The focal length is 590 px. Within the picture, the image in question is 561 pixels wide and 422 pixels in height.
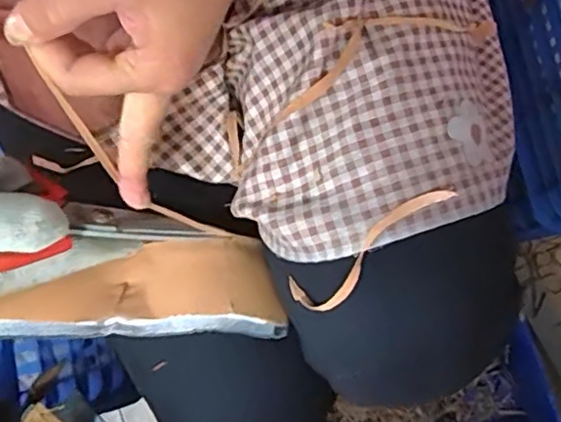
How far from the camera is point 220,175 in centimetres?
37.5

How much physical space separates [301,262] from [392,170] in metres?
0.067

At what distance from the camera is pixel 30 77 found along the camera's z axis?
0.377 meters

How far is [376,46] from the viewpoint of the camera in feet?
0.990

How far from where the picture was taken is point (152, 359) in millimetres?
375

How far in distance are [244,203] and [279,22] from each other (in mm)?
100

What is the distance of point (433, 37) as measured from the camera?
31.2 cm

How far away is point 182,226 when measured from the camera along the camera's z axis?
358 millimetres

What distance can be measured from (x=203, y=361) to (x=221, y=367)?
0.45 inches

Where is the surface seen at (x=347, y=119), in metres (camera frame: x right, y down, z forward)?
(0.036, -0.048, 0.298)

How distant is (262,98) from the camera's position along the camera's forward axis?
1.116ft

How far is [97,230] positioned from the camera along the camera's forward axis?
0.339 m

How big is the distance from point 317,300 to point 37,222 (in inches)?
5.30

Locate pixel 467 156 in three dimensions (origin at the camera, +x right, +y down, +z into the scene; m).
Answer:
(0.099, -0.029, 0.295)

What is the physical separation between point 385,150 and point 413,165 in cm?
1.6

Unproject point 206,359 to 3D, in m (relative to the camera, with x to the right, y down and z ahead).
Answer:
(-0.040, 0.084, 0.369)

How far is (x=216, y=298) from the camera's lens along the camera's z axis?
345 mm
